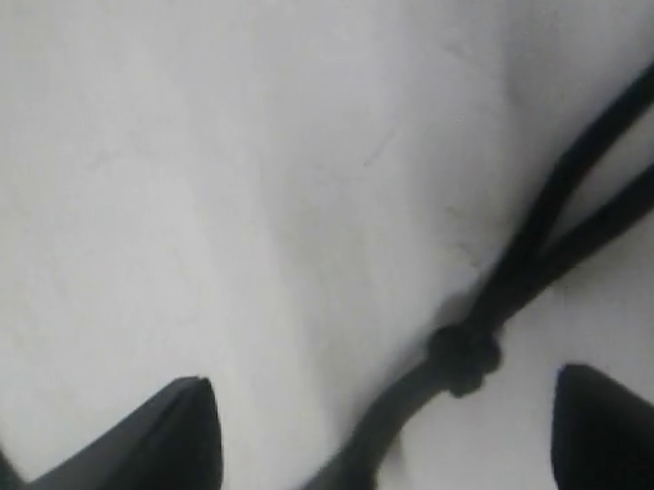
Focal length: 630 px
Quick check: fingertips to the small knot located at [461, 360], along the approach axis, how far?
4.7 centimeters
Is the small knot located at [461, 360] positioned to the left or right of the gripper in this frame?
right
